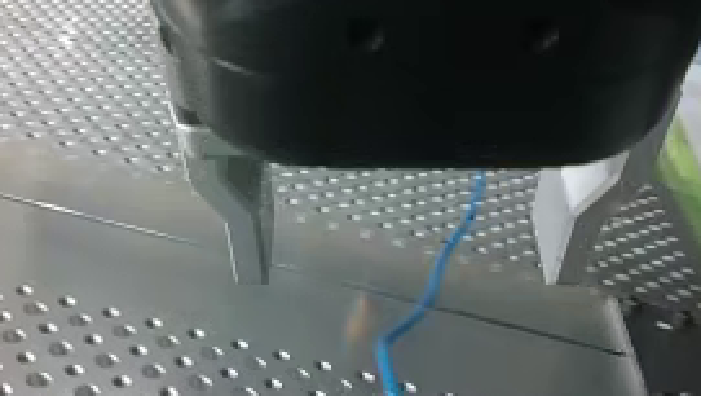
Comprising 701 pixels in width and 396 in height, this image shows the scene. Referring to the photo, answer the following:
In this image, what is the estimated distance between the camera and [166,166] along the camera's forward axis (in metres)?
0.485

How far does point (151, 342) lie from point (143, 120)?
0.733ft

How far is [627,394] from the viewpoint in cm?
39.0

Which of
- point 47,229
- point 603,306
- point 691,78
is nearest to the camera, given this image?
point 47,229

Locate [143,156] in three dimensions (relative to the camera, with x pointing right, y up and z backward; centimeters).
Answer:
(-12.8, 2.6, -48.9)

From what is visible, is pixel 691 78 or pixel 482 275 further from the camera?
pixel 691 78

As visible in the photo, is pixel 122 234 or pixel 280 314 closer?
pixel 280 314

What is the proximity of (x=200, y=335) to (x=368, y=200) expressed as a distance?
17.7 cm

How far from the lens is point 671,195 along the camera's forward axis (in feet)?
2.031

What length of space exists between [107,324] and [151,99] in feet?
0.809

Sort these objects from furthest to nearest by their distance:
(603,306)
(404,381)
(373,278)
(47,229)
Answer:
(603,306)
(373,278)
(47,229)
(404,381)

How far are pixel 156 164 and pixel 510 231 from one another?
0.752 feet

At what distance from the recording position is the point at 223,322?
36.9 cm

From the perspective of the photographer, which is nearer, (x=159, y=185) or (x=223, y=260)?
(x=223, y=260)

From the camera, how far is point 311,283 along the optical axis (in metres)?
0.413

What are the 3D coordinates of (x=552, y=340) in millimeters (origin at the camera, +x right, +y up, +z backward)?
(107, -76, -416)

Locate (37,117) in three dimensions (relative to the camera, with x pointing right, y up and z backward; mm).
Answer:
(-198, 51, -500)

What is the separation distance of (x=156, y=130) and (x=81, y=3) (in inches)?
9.21

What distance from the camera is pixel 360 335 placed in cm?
38.5

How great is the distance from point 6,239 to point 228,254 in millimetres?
109

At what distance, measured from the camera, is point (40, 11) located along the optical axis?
0.655 m

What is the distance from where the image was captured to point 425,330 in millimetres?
399

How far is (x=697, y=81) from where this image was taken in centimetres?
94.1
